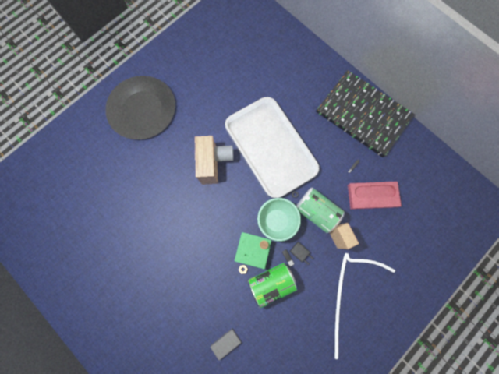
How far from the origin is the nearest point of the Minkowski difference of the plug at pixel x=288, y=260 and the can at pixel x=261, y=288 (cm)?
1.1

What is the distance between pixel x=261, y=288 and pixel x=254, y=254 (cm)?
8.8

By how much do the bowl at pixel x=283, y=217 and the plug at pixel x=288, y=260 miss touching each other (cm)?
3.9

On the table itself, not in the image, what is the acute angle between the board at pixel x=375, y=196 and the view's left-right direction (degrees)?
2

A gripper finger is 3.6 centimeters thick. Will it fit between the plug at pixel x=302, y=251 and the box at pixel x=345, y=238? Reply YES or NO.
YES

